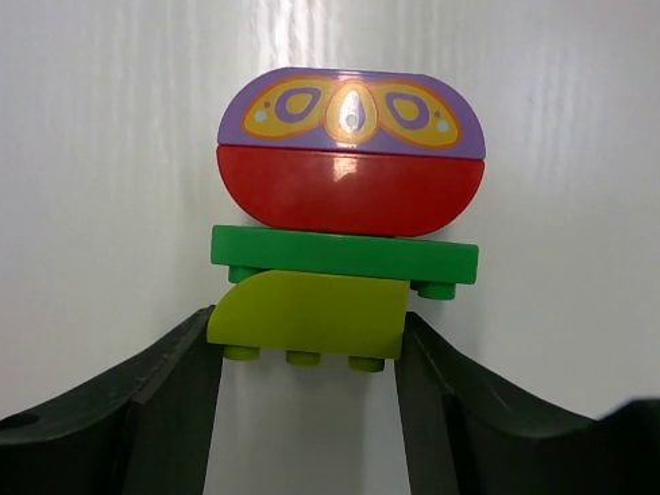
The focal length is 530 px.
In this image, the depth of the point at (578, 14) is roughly 15.9 centimetres.
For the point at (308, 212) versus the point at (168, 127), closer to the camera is the point at (308, 212).
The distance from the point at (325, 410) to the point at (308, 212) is 7.4 centimetres.
